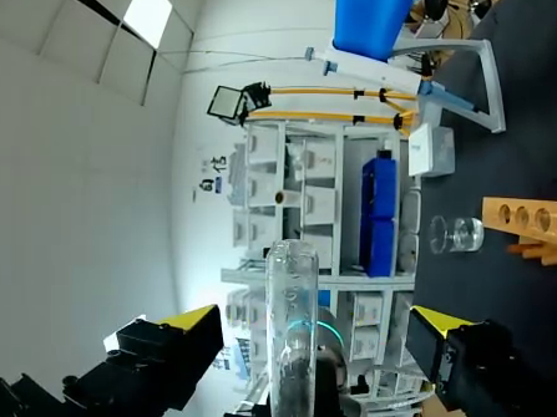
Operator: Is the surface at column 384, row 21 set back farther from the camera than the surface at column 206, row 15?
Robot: No
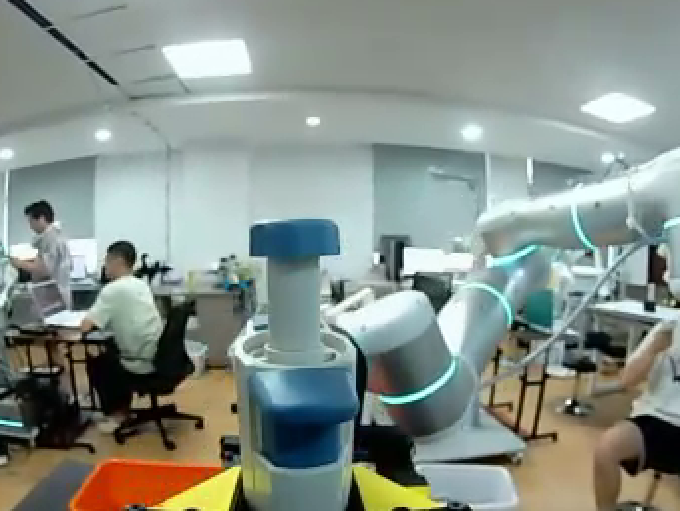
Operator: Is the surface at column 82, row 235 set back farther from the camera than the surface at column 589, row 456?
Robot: Yes
